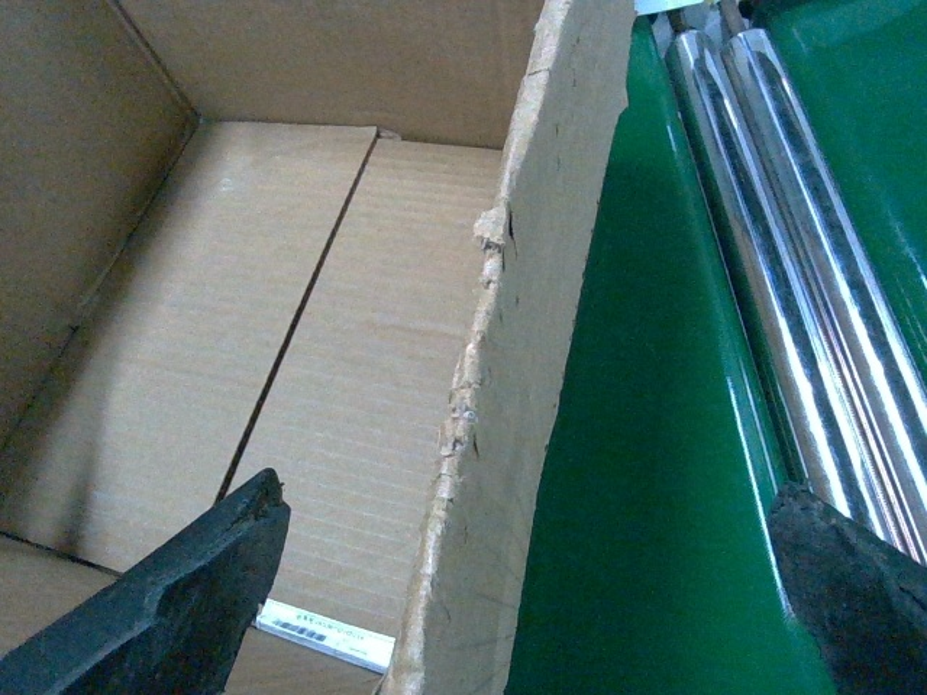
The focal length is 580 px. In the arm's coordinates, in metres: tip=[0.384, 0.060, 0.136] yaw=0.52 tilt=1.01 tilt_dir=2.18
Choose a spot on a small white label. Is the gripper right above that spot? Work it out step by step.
Small white label: pixel (326, 633)
Spot straight below the gripper: (550, 593)
Error right in the image ≈ -0.098 m
Error up in the image ≈ -0.018 m
Image right, in the arm's axes = (cos(yaw), sin(yaw)) = (cos(0.52), sin(0.52)) = (0.868, 0.497)
Image up, in the arm's axes = (-sin(yaw), cos(yaw)) = (-0.497, 0.868)
Move = error right × image right + error up × image up = -0.098 × (0.868, 0.497) + (-0.018) × (-0.497, 0.868) = (-0.076, -0.064) m
Goal = tip + move = (0.384, 0.060) + (-0.076, -0.064) = (0.308, -0.004) m
Distance to move = √((-0.076)² + (-0.064)²) = 0.099 m
Lined up (within 0.02 m)? 0.099 ≥ 0.02, so no
